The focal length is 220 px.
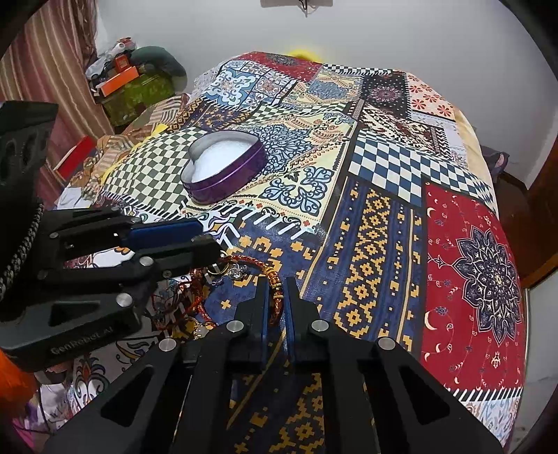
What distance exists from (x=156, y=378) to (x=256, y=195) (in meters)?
0.153

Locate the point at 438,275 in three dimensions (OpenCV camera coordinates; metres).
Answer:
(0.130, 0.035, 0.129)

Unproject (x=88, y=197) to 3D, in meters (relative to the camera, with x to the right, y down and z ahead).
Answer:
(-0.645, -0.116, 0.542)

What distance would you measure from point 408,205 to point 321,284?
0.122 metres

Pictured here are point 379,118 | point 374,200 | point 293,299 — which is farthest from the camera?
point 379,118

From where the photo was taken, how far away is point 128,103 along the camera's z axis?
41.64 inches

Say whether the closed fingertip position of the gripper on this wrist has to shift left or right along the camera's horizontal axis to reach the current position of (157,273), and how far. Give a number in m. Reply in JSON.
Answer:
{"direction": "left", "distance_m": 0.060}

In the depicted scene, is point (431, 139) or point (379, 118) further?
point (431, 139)

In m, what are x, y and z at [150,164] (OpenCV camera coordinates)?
(-0.192, -0.105, 0.290)

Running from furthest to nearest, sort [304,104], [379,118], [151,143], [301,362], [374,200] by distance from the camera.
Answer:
1. [304,104]
2. [151,143]
3. [379,118]
4. [374,200]
5. [301,362]

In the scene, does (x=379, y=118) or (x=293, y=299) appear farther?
(x=379, y=118)

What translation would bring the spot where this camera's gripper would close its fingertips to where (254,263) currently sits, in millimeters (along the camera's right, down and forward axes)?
(-13, -15, 13)

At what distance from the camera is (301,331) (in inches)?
2.94

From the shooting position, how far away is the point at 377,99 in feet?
1.465

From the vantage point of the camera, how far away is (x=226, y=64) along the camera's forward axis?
18.37 inches

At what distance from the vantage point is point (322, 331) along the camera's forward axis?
0.072m

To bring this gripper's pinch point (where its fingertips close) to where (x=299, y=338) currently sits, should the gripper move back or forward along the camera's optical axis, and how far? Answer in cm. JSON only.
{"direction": "back", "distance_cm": 5.8}

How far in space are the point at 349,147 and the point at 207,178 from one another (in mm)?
147

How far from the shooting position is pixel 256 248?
6.05 inches

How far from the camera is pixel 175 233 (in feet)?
0.445

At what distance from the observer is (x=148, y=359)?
5.3 cm

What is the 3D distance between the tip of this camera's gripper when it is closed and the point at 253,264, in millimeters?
25

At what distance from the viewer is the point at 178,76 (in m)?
1.246

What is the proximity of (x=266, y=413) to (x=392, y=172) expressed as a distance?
22.2cm

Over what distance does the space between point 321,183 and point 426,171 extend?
0.142m

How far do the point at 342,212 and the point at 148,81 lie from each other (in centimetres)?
167.9
